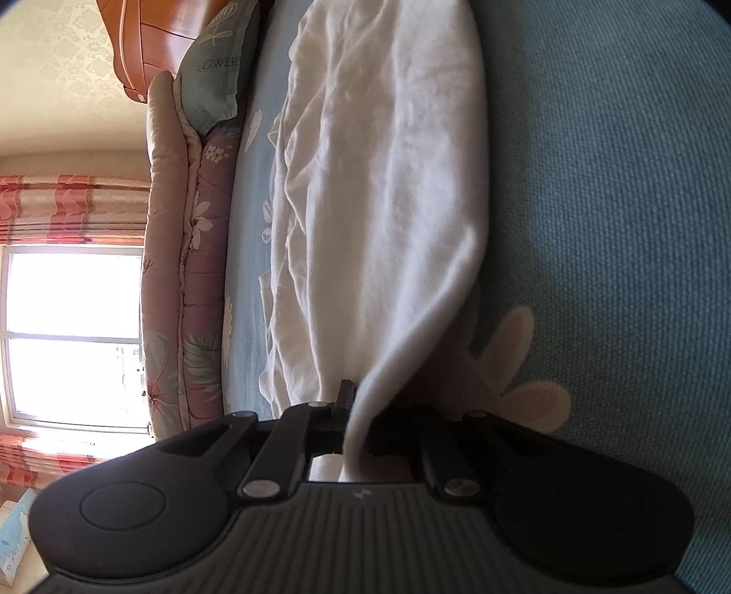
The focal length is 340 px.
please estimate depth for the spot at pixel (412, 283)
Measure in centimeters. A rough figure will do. 12 cm.
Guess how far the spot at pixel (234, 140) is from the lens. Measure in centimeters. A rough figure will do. 73 cm.
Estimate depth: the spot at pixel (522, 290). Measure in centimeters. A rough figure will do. 9 cm.
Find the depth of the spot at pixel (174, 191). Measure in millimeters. 735 mm.
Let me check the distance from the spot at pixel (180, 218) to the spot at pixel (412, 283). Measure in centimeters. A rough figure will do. 83 cm.
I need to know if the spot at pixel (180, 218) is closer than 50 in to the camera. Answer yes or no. Yes.
